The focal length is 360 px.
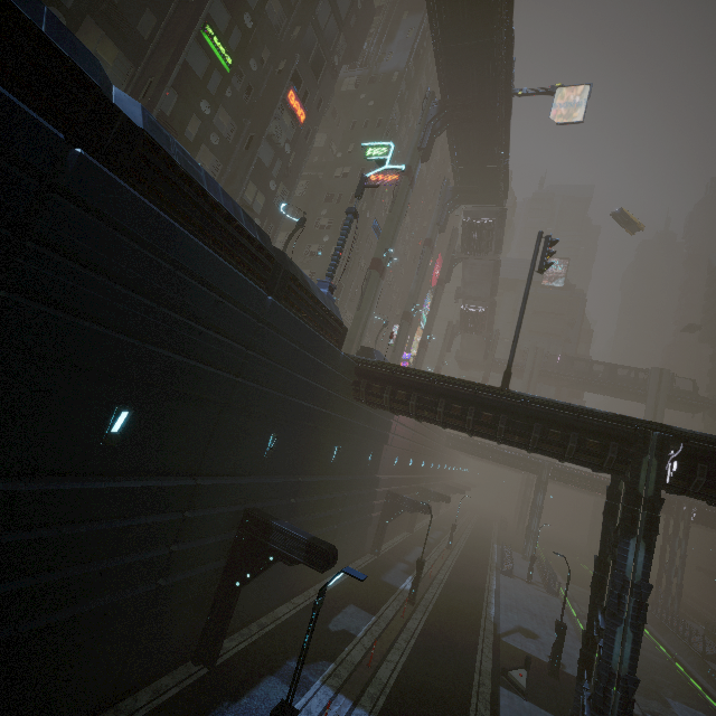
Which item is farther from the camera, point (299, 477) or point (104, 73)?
point (299, 477)

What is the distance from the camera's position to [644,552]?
1284 centimetres

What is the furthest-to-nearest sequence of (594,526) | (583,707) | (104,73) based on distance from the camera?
1. (594,526)
2. (583,707)
3. (104,73)

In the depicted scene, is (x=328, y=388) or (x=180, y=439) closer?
(x=180, y=439)

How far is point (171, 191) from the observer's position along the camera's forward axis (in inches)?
331

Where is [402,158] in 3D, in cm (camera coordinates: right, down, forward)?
(571, -2578, 4622)

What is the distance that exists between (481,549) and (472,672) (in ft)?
91.3

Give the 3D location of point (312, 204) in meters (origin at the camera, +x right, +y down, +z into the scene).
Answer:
(-4.52, -15.35, 35.72)

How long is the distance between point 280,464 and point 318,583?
1005 cm

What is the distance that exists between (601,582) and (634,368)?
52.0 metres

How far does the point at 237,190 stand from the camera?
21797 millimetres

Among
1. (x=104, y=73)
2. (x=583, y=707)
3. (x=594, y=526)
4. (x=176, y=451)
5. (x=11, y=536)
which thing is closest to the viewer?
(x=11, y=536)

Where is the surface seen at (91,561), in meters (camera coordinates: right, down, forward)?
(-6.03, 4.59, 8.09)

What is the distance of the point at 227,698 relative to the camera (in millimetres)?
10742

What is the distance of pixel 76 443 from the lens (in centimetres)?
745

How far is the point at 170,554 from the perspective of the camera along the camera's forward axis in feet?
33.3

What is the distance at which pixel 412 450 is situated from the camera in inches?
1318

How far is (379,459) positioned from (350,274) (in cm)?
2145

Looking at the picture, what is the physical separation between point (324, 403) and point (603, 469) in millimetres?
11729

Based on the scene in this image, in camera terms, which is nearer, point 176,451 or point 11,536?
point 11,536

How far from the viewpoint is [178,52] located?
17062mm

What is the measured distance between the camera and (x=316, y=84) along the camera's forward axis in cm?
2611

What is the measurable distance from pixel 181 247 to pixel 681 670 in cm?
4241
